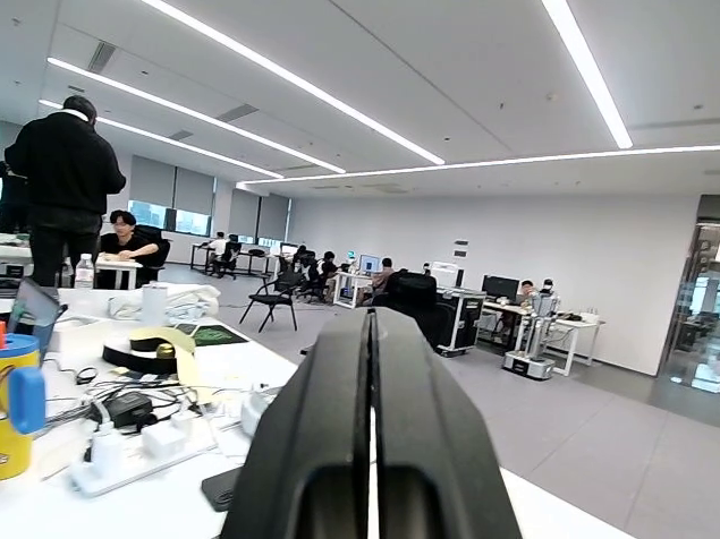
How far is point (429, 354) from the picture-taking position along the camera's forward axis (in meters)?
0.074

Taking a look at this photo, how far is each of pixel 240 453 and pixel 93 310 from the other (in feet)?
3.198

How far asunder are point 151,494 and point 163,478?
3.6 centimetres

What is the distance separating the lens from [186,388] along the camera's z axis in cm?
78.5

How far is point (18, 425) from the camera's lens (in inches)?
17.51

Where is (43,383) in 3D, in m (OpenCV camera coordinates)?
(-0.444, 0.160, 0.479)

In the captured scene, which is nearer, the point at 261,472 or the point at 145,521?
the point at 261,472

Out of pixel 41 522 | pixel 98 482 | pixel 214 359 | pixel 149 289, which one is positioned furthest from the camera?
pixel 149 289

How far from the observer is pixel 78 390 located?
0.726 metres

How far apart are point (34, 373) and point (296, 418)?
615 mm

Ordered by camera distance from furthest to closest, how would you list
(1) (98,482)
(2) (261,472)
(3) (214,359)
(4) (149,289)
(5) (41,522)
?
(4) (149,289)
(3) (214,359)
(1) (98,482)
(5) (41,522)
(2) (261,472)

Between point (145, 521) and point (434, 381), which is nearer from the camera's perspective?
point (434, 381)

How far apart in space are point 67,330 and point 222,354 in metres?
0.397

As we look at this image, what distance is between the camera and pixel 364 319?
3.53 inches

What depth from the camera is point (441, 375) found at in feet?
0.224

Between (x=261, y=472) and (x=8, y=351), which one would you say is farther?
(x=8, y=351)

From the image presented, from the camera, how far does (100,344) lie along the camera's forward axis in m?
0.966

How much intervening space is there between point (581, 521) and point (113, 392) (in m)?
0.929

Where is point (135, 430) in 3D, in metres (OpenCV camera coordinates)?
(-0.390, 0.281, 0.587)

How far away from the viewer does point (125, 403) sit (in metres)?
0.628

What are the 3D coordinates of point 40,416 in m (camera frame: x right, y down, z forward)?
(-0.441, 0.203, 0.466)

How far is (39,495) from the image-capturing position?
445 mm

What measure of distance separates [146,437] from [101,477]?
75 millimetres
